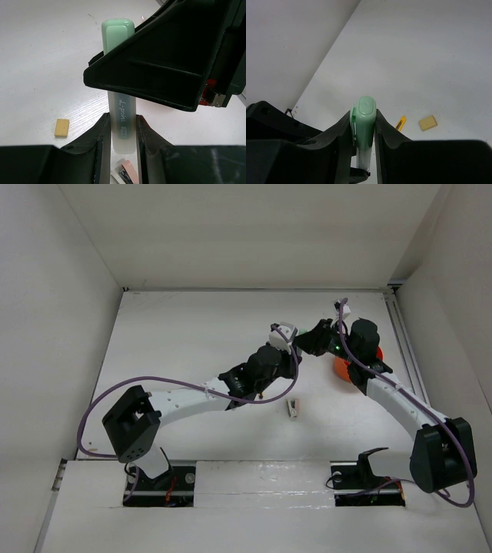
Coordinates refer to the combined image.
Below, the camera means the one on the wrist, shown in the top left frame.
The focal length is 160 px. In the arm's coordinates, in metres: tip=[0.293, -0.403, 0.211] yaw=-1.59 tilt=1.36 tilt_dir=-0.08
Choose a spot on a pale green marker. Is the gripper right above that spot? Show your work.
Pale green marker: at (120, 123)
Going straight down, the gripper lands at: (125, 117)
Gap right in the image ≈ -0.006 m
Gap up in the image ≈ -0.006 m
Image right, in the arm's axes = (cos(yaw), sin(yaw)) = (cos(-1.59), sin(-1.59)) = (-0.019, -1.000)
Image up, in the arm's axes = (-sin(yaw), cos(yaw)) = (1.000, -0.019)
Move = gap right × image right + gap up × image up = -0.006 × (-0.019, -1.000) + (-0.006) × (1.000, -0.019) = (-0.006, 0.006) m
New position = tip + move = (0.293, -0.403) + (-0.006, 0.006) = (0.287, -0.397) m
Distance to move = √((-0.006)² + 0.006²) = 0.008 m
Lined up (within 0.02 m)? 0.008 < 0.02, so yes
